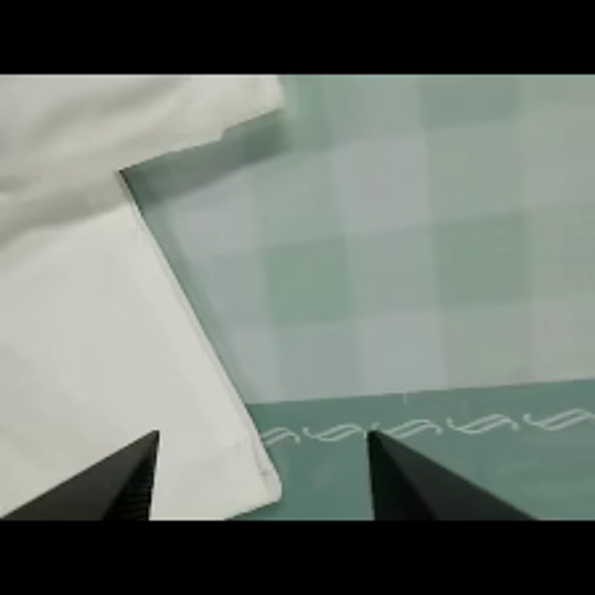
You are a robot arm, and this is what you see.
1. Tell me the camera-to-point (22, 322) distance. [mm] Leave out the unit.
336
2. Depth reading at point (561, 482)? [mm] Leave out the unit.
299
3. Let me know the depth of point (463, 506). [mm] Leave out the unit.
138
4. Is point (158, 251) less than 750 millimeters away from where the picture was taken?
yes
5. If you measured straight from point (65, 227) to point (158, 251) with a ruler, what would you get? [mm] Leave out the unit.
51
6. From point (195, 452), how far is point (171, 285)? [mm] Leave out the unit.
94
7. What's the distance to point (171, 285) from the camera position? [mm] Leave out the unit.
313
